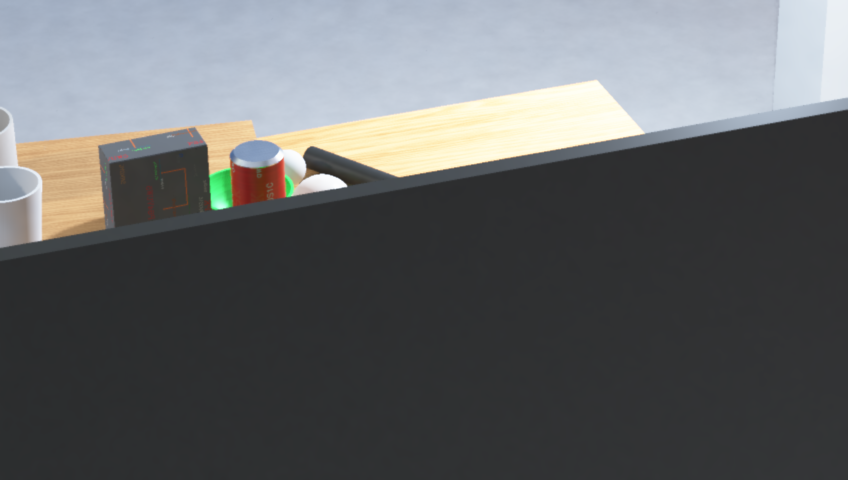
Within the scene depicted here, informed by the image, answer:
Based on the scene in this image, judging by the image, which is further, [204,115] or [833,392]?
[204,115]

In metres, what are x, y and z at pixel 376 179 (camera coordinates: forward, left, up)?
(2.627, 0.050, 0.063)

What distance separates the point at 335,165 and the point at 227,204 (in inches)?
4.98

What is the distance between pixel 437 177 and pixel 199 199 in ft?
1.304

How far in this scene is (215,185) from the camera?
8.566ft

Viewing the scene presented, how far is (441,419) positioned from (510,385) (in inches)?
2.61

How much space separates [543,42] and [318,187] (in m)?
2.181

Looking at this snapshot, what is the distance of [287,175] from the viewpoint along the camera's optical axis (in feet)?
8.635

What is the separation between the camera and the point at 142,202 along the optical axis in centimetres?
234.0

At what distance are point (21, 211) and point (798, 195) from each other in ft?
2.489

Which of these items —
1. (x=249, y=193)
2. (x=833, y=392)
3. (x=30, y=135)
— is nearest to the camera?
(x=833, y=392)

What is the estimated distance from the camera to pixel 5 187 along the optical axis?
8.114 ft

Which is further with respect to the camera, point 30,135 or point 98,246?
point 30,135

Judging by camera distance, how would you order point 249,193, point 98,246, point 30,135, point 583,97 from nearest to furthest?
point 98,246, point 249,193, point 583,97, point 30,135

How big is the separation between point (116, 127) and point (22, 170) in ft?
6.352

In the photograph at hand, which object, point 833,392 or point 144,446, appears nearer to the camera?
point 144,446

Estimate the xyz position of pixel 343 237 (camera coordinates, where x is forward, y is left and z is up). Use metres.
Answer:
(2.020, 0.065, 0.002)

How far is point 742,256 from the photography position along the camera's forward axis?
2165mm

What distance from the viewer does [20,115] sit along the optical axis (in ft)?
14.547

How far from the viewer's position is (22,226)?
2.428 meters

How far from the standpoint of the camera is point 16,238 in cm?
243.2

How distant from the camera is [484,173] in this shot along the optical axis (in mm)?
2037

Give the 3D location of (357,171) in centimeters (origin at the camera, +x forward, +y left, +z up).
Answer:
(264.1, 7.0, 7.2)
